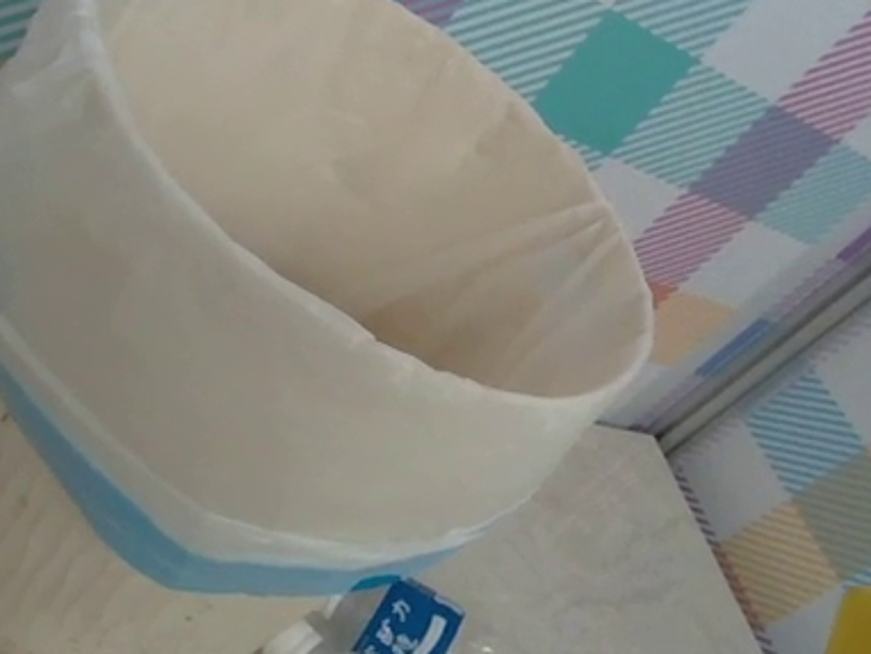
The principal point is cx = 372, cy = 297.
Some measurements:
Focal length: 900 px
Prompt: vector from the fingertips to the blue-labelled bottle, camera axes (x right, y up, z backward), in centimeters?
Response: [2.3, -16.1, -41.6]

